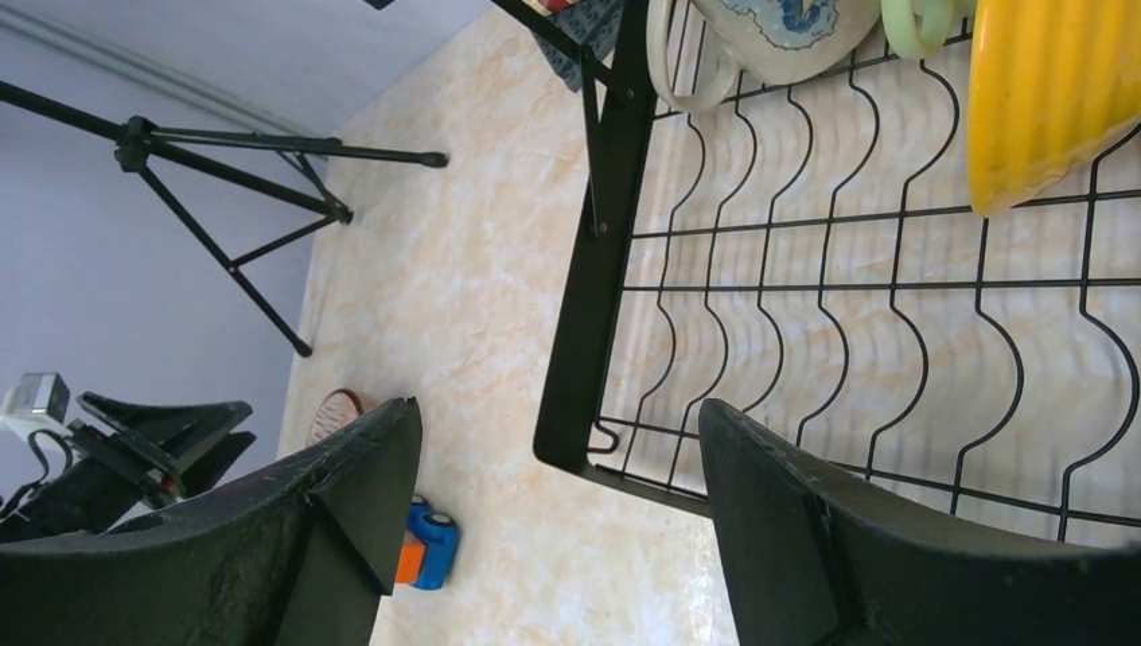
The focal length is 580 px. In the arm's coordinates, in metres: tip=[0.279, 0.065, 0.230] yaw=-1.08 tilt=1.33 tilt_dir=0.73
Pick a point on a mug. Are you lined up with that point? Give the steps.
Mug: at (786, 37)
Where the gripper would land if it went straight down: (856, 477)
Offset right in the image ≈ 0.026 m, after correcting for the viewing angle (in raw pixels, the point is left of the landing spot)
Offset up in the image ≈ 0.221 m
Image right, in the arm's axes = (cos(yaw), sin(yaw)) = (cos(-1.08), sin(-1.08)) = (0.471, -0.882)
Image up, in the arm's axes = (-sin(yaw), cos(yaw)) = (0.882, 0.471)
Move = offset right · image right + offset up · image up = 0.026 · (0.471, -0.882) + 0.221 · (0.882, 0.471) = (0.207, 0.081) m
Target = tip + move = (0.279, 0.065) + (0.207, 0.081) = (0.486, 0.146) m
Distance to move = √(0.207² + 0.081²) = 0.222 m
Lined up (within 0.02 m)? 0.222 ≥ 0.02, so no
